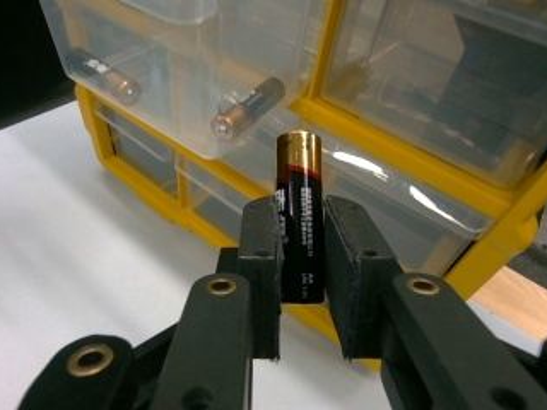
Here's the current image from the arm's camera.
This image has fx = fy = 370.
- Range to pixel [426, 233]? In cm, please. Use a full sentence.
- In camera coordinates, pixel [426, 233] has a depth of 22.1cm.
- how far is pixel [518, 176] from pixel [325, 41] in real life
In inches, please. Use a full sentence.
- Measured point to point, pixel [325, 41] and pixel [518, 176] are 4.6in apart.
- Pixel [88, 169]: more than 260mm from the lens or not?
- Yes
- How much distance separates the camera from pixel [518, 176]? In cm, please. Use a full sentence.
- From the viewpoint of this photo, pixel [518, 176] is 17.5cm away.
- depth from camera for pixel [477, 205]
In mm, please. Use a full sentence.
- Pixel [477, 205] appears at a camera distance of 184mm.
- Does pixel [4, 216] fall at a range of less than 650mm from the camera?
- Yes
